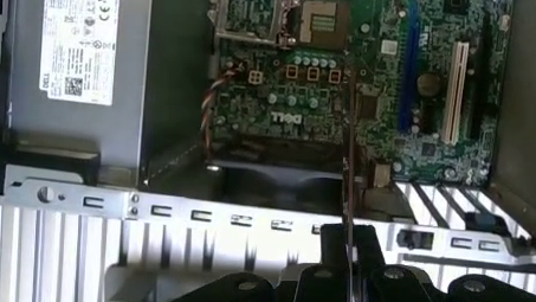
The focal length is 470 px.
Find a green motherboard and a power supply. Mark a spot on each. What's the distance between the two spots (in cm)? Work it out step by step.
Green motherboard: pixel (350, 56), depth ~ 40.2 cm
Power supply: pixel (77, 43), depth ~ 26.3 cm
Difference across the image ~ 16.5 cm
Depth difference = 40.2 - 26.3 = 13.9 cm
Total distance = sqrt(difference across the image**2 + depth difference**2) = sqrt(16.5**2 + 13.9**2) = 21.6 cm
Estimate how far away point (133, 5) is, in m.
0.261
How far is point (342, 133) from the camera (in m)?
0.409
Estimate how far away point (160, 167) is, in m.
0.301
